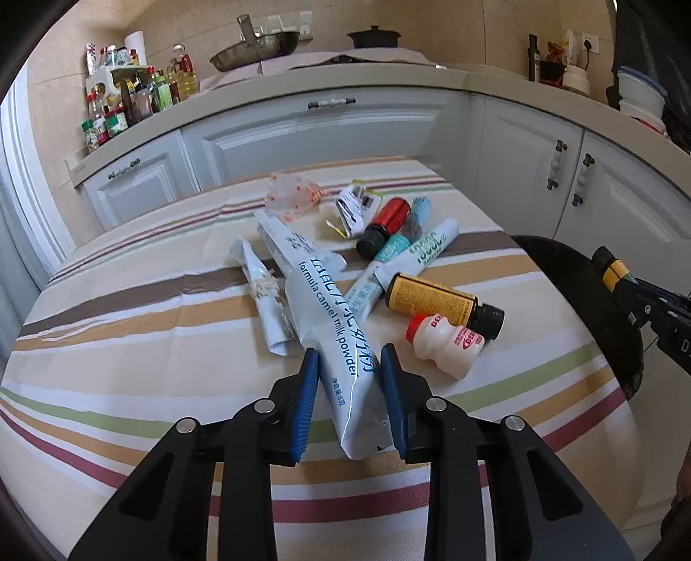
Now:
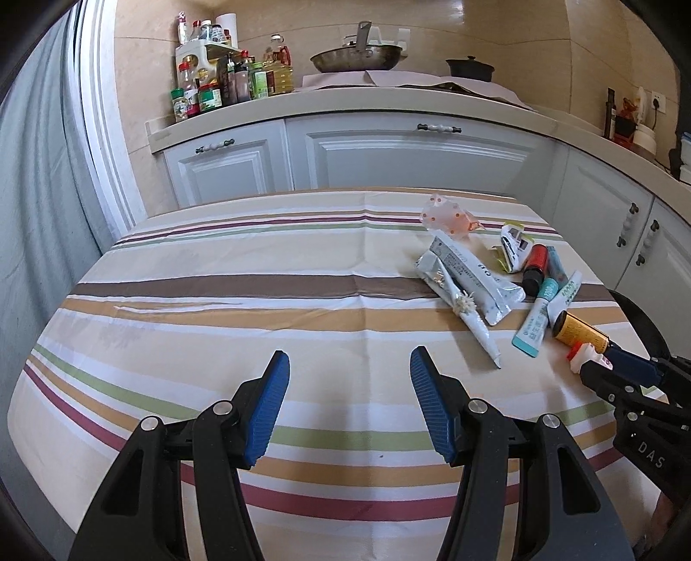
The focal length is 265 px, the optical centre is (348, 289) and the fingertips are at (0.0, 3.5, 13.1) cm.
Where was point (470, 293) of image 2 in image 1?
[282, 272]
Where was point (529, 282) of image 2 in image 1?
[362, 244]
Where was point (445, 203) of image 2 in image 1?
[283, 180]
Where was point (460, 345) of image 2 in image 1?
[255, 332]
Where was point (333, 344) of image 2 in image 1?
[152, 344]
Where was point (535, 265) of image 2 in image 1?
[375, 223]
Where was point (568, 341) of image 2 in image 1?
[408, 312]
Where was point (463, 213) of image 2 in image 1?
[306, 185]
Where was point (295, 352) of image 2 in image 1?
[128, 355]
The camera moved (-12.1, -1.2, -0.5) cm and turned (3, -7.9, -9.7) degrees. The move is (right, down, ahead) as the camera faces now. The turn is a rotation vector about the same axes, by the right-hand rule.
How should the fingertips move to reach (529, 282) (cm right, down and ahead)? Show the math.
In image 1: (362, 244)
Lens distortion: too large to triangulate
Depth by eye ≈ 19.9 cm
Right of the camera ≈ 16.3 cm
Down from the camera ≈ -0.7 cm
From the fingertips = (right, down, depth) - fingertips = (16.3, -0.7, 19.9) - (0.0, 3.5, 13.1) = (16.3, -4.2, 6.8) cm
Between the fingers? no
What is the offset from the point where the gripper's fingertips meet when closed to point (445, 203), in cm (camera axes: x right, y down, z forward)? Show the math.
In image 1: (283, 180)
Lens distortion: too large to triangulate
Depth by eye ≈ 26.9 cm
Right of the camera ≈ 10.6 cm
Down from the camera ≈ -9.5 cm
From the fingertips = (right, down, depth) - fingertips = (10.6, -9.5, 26.9) - (0.0, 3.5, 13.1) = (10.6, -13.0, 13.8) cm
Between the fingers? no
